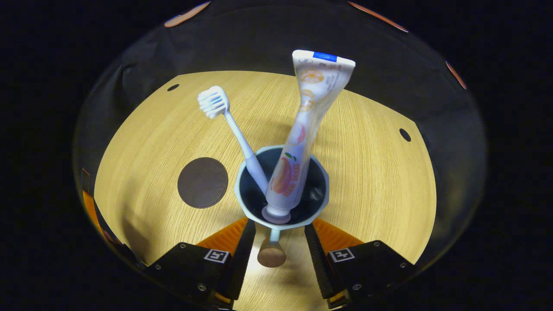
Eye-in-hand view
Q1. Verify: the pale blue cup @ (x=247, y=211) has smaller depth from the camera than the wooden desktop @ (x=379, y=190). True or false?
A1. True.

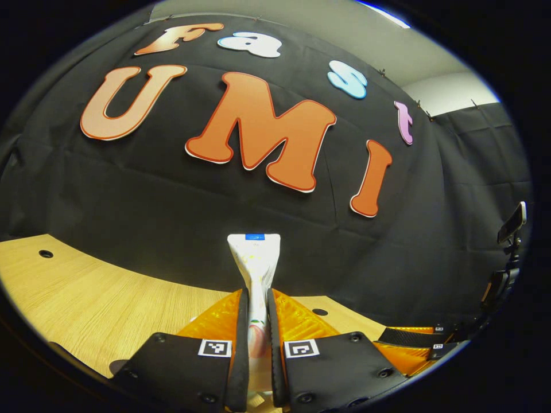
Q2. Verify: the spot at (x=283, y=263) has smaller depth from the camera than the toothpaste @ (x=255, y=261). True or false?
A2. False.

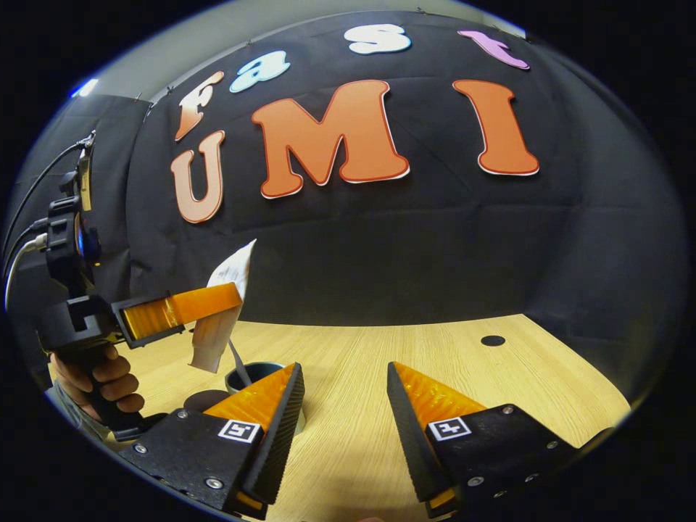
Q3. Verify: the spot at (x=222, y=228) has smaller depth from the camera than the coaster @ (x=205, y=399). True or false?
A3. False.

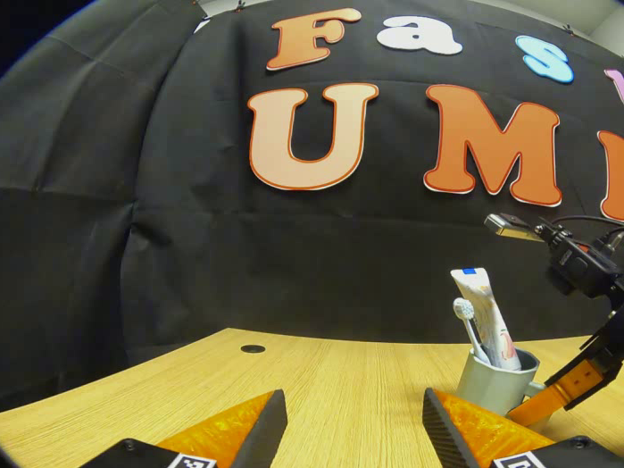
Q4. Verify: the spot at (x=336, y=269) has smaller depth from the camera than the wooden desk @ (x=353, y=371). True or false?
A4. False.

